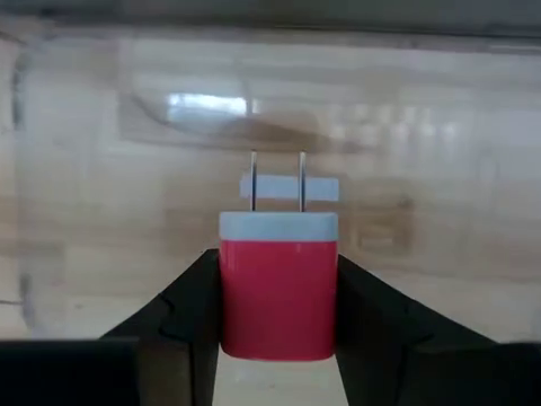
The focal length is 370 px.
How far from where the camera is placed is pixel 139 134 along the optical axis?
0.484 feet

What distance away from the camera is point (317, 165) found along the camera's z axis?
0.149m

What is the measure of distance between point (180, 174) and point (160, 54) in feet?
0.157

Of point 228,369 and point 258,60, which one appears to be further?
point 228,369

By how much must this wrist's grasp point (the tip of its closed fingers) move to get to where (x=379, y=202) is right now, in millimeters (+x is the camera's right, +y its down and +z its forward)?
(42, -19, 42)

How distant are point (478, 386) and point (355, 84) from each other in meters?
0.118

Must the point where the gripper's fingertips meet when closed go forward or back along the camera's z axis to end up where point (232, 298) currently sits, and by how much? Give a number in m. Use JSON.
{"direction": "back", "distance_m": 0.024}

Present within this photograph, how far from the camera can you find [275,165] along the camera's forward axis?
149 millimetres

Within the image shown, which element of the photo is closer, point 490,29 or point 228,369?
point 490,29

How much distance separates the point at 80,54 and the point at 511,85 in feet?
0.548

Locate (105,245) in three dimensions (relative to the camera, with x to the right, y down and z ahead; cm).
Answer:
(-7.3, 1.9, 15.6)

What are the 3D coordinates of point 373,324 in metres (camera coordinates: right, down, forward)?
(0.020, 0.024, 0.073)

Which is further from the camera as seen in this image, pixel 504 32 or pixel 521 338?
pixel 521 338

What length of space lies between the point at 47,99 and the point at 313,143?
0.367 feet

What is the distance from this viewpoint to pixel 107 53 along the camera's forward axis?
14.2cm

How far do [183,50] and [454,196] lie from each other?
0.400ft

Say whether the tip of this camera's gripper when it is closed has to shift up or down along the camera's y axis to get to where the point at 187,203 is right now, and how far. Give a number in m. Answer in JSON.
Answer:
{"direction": "up", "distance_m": 0.019}

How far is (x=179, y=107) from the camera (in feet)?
0.478

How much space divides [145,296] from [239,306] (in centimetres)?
9.0

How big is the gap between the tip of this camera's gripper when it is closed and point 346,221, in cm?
5.4

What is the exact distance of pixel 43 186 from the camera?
0.497 feet

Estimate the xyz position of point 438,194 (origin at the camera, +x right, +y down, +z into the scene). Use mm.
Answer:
(66, -3, 151)

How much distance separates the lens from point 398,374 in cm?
6.5

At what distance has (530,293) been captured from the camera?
15.8cm

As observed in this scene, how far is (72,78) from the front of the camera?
14.4cm
